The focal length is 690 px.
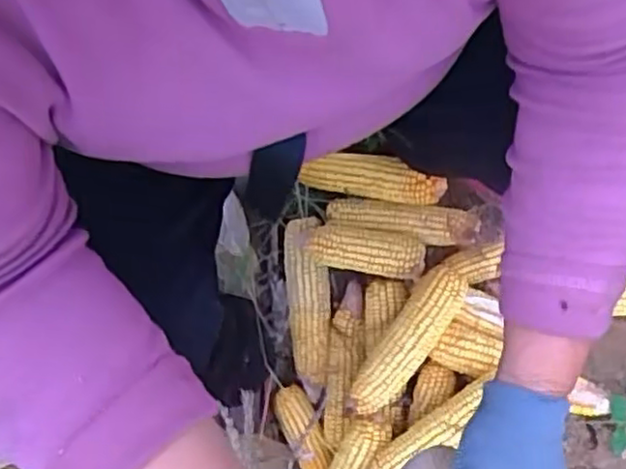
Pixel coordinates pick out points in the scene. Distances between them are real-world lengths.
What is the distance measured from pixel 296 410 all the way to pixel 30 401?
20.11 inches

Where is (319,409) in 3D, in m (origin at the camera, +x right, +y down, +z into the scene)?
(0.010, 0.208, 0.821)

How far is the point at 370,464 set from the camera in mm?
732

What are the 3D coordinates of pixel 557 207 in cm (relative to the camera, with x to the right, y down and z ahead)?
(13.3, -1.5, 36.6)

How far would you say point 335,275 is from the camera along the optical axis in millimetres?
853

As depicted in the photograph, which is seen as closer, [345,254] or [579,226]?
[579,226]

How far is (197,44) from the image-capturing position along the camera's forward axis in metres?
0.307

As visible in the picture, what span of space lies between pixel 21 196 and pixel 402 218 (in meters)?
0.520

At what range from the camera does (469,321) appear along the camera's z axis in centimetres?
74.9

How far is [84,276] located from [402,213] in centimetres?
47.1

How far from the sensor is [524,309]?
1.263 feet

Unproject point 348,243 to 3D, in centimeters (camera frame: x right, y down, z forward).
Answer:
(4.3, 1.0, 79.2)

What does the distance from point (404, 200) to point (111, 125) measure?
19.17 inches

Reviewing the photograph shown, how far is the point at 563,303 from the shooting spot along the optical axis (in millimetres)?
369

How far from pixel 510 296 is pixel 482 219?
0.385 metres

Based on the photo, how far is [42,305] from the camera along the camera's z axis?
14.21 inches

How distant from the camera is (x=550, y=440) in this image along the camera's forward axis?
1.211 ft

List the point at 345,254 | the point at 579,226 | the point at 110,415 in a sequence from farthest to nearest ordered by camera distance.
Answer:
the point at 345,254, the point at 579,226, the point at 110,415

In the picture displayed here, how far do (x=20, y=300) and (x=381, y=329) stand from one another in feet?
1.582

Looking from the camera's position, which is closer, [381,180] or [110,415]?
[110,415]

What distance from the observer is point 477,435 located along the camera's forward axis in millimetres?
378

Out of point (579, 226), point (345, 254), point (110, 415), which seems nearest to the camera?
point (110, 415)
